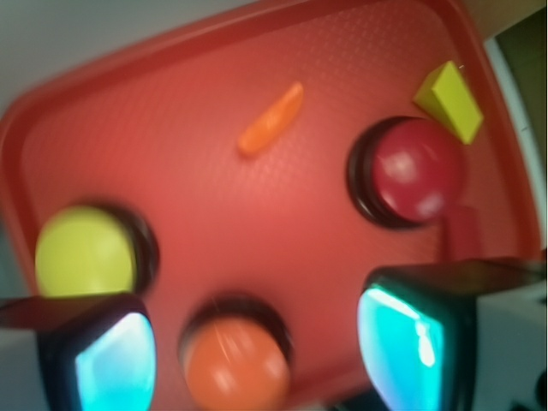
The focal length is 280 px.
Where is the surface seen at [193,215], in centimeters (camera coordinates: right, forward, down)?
(-5.2, 22.1, 0.4)

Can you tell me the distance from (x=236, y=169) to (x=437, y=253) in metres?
0.180

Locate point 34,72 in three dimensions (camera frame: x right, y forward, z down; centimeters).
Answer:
(-18.6, 21.3, -11.3)

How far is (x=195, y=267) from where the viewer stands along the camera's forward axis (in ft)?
0.729

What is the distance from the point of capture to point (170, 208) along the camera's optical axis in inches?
8.67

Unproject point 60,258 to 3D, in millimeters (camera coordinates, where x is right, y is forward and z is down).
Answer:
(-136, 185, 33)

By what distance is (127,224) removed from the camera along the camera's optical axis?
200 millimetres

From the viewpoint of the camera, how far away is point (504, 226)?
23.5 centimetres

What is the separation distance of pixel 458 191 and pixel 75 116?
0.976ft

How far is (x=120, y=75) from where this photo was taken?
21.4 cm

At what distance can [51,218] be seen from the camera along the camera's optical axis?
0.709 feet

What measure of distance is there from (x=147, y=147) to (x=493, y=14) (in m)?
0.299

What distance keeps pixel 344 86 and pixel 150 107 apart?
0.510 feet

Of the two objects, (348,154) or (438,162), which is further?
(348,154)

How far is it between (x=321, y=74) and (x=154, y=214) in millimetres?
173

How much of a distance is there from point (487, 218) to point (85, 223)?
1.054 feet

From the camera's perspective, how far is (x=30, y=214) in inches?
8.41

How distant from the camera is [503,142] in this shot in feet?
0.741

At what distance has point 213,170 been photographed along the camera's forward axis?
0.726ft

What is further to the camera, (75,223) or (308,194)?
(308,194)
